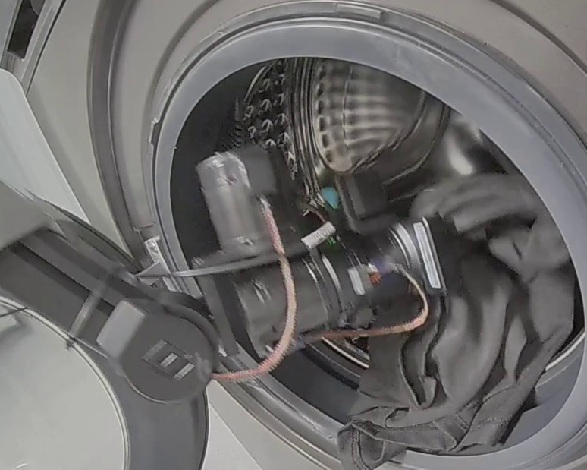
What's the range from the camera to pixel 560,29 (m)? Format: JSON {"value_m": 0.096}
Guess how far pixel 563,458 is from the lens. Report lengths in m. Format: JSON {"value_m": 0.170}
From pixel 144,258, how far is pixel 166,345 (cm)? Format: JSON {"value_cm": 17.4}
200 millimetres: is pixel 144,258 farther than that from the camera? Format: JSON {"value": true}
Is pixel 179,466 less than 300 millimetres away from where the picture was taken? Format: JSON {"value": false}
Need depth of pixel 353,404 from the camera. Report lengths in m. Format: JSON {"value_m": 0.332}
